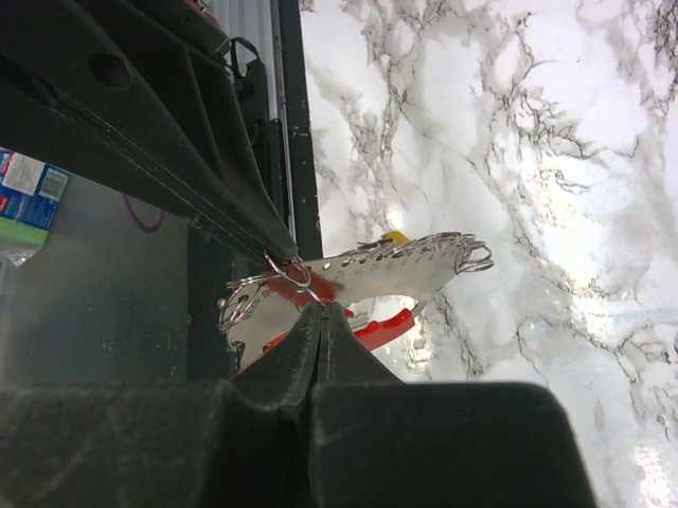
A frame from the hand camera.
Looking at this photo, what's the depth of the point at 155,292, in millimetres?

Approximately 465mm.

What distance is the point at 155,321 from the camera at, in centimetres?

Close to 45.3cm.

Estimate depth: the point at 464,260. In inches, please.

Maybe 9.3in.

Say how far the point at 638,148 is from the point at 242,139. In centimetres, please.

Roughly 28.2cm in a straight line.

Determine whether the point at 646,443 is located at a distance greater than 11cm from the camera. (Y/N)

Y

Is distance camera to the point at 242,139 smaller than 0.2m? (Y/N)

Y

